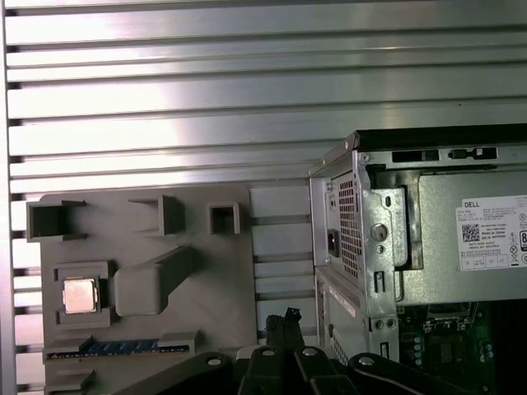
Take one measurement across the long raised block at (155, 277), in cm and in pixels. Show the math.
Actual size ~ 3.1 cm
Opposite edges: (150, 262), (166, 306)
Size in pixels = sqrt((166 - 150)**2 + (306 - 262)**2) = 47 px
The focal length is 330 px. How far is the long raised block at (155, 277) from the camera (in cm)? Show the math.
Distance = focal length * actual size / size in pixels = 330 * 3.1 / 47 = 21.8 cm
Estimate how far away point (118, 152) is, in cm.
34.9
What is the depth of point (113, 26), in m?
0.352
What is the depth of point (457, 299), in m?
0.191
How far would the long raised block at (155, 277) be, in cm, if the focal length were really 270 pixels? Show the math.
Distance = focal length * actual size / size in pixels = 270 * 3.1 / 47 = 17.8 cm
